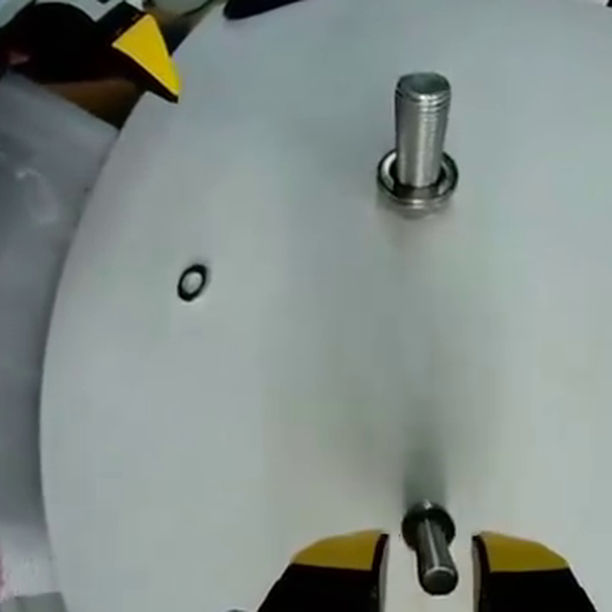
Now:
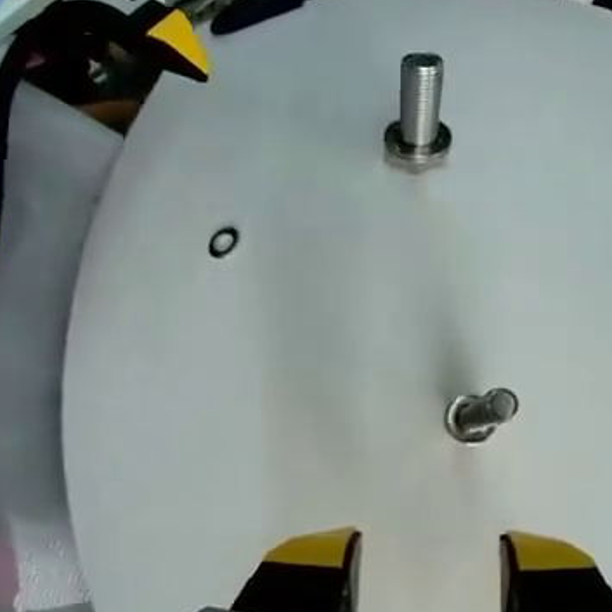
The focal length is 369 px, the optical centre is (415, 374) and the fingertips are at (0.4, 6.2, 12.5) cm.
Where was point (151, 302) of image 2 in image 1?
[121, 339]
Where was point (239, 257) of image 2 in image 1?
[210, 300]
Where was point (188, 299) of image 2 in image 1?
[155, 341]
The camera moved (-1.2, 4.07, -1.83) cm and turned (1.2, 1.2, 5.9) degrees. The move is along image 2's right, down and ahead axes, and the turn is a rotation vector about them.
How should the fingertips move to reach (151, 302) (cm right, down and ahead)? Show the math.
Same point in image 1: (121, 339)
Lens distortion: too large to triangulate
Depth by eye: about 15.8 cm
Right of the camera: about -14.2 cm
Down from the camera: about -3.9 cm
Offset = (right, down, depth) - fingertips = (-14.2, -3.9, 15.8) - (0.4, 6.2, 12.5) = (-14.6, -10.1, 3.3) cm
Would the fingertips close on that exact spot? no
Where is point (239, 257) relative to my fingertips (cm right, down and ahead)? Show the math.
Same point in image 1: (210, 300)
Lens distortion: too large to triangulate
Depth by eye: about 16.4 cm
Right of the camera: about -8.9 cm
Down from the camera: about -5.9 cm
Offset = (right, down, depth) - fingertips = (-8.9, -5.9, 16.4) - (0.4, 6.2, 12.5) = (-9.3, -12.1, 3.9) cm
Would the fingertips close on that exact spot? no
